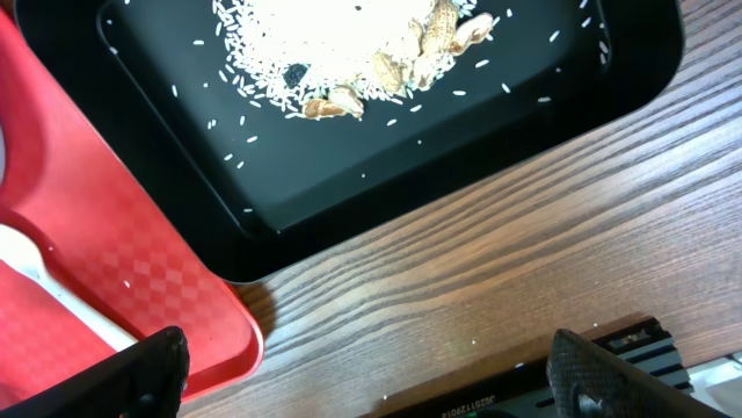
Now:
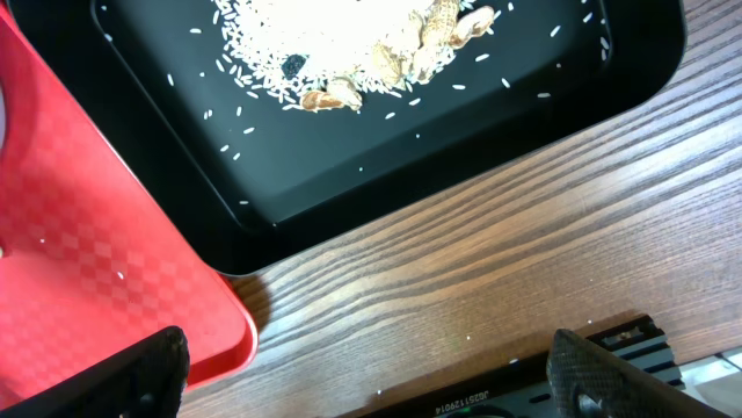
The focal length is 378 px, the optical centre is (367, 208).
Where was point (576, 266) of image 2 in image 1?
[581, 269]
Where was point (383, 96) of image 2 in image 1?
[384, 104]
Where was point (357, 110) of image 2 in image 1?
[359, 118]
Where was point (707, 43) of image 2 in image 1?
[707, 45]
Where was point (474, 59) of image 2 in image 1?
[474, 65]
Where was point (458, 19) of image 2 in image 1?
[457, 26]
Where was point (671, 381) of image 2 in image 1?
[679, 384]
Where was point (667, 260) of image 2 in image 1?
[672, 262]
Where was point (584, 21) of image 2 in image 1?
[583, 26]
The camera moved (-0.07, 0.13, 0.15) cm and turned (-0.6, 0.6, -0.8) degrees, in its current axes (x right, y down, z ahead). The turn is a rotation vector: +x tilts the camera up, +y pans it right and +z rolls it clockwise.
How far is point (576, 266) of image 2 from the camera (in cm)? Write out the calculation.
Same point in image 1: (581, 269)
Lens distortion: small
Without the rotation = (581, 269) rotated by (0.6, -0.6, 0.8) degrees = (575, 268)
Parallax in y = 268 - 266 = 2 px, too small to triangulate
Depth ≈ 25.7 cm
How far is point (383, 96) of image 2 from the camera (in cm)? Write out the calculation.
Same point in image 1: (384, 104)
Lens distortion: small
Without the rotation = (384, 104) rotated by (0.6, -0.6, 0.8) degrees = (382, 100)
Parallax in y = 100 - 96 = 4 px, too small to triangulate
Depth ≈ 21.5 cm
